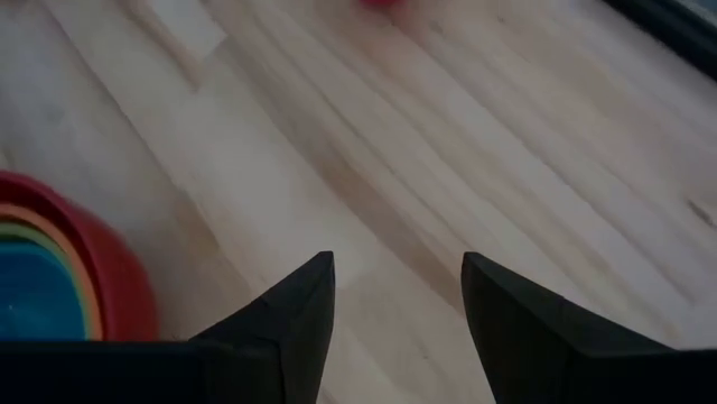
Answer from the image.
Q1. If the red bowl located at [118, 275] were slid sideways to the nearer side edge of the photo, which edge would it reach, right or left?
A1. left

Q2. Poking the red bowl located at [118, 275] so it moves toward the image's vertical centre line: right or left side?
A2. left

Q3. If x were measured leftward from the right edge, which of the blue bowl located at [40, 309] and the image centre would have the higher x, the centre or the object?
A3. the object

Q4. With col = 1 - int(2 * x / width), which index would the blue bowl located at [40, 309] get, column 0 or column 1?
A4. column 1

